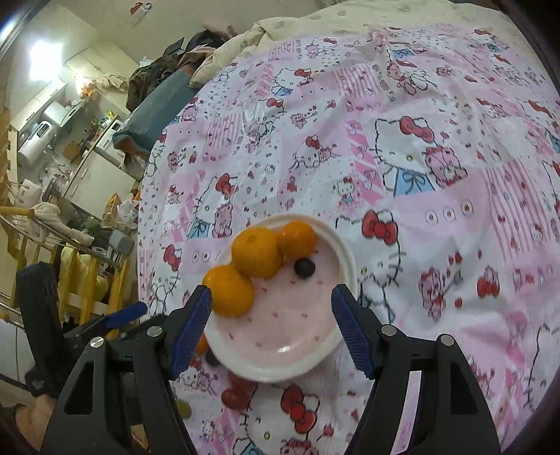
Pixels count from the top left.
1. Tell me by how much the spot at pixel (355,145) is farther from the camera than the spot at pixel (405,240).
1) 0.054 metres
2) 0.087 metres
2
2. how far away is the spot at pixel (256,86) from the camera in this shot
1) 0.215 metres
2) 0.052 metres
3) 0.106 metres
4) 0.438 metres
4
3. How far off is the spot at pixel (285,186) from whoever took this picture?
1) 0.602 metres
2) 0.298 metres
2
